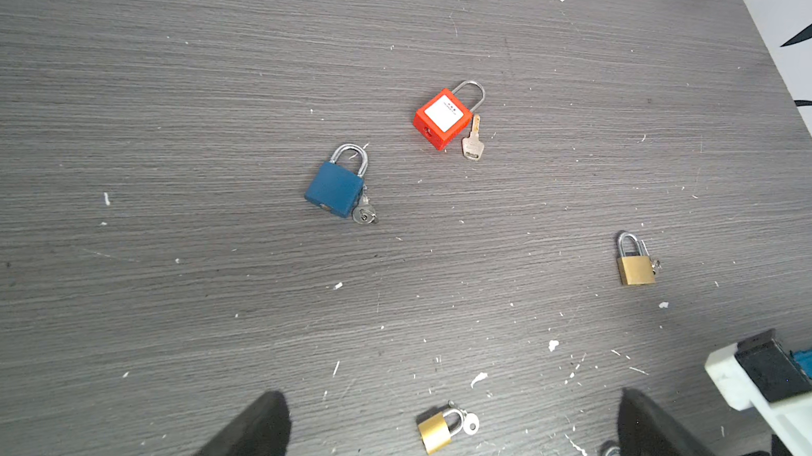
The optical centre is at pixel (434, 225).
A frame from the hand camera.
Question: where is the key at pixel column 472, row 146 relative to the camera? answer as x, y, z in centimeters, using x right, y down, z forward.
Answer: (2.4, -6.6, 35.7)

